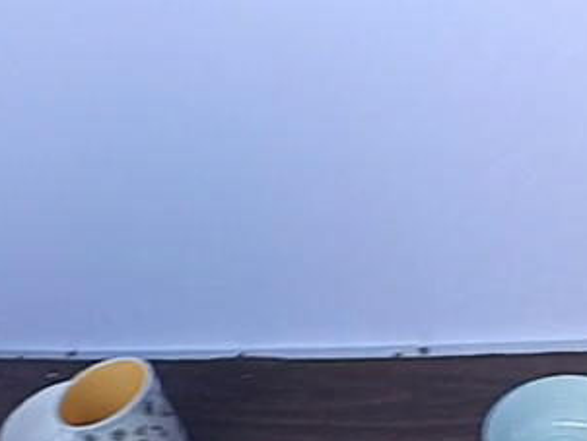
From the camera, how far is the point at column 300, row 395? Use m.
0.611 metres

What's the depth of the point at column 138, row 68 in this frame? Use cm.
61.0 centimetres

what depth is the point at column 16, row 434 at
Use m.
0.575 metres

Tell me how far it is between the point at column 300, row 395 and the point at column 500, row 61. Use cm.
35.2 centimetres

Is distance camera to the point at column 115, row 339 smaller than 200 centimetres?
yes

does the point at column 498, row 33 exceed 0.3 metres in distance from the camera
yes

